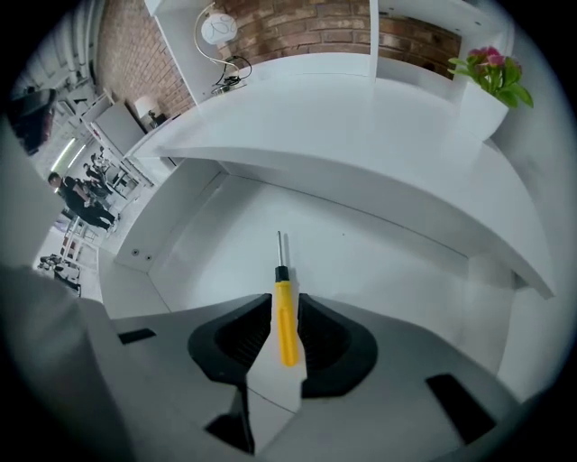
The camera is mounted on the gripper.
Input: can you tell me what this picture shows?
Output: a fisheye view from a gripper with a yellow and black screwdriver between its black fingers, in front of an open, otherwise empty-looking white drawer in a white desk, with a potted pink flower on top and brick walls and people in the background.
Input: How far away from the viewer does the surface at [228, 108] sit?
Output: 166 millimeters
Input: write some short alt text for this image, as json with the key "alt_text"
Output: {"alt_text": "wide-angle view of a gripper with a yellow-handled screwdriver over an open white drawer, with a potted plant on the desktop above"}
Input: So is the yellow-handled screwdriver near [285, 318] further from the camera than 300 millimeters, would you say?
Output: no
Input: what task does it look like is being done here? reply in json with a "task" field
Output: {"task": "putting a screwdriver into an open drawer or taking it out"}
